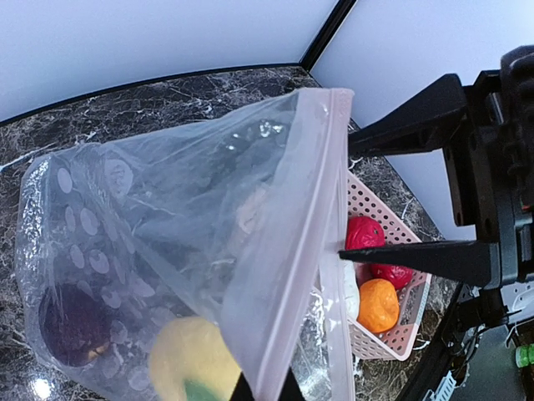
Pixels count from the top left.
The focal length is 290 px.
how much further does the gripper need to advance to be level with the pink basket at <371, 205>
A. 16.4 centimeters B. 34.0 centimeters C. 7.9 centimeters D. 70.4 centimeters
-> B.
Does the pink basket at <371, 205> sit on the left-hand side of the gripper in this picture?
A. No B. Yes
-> A.
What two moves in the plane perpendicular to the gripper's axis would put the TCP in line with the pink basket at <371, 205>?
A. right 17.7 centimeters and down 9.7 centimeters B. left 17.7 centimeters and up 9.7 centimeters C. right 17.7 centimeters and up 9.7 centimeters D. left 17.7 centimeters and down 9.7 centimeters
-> A.
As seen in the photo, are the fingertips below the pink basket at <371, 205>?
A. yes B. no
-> A.
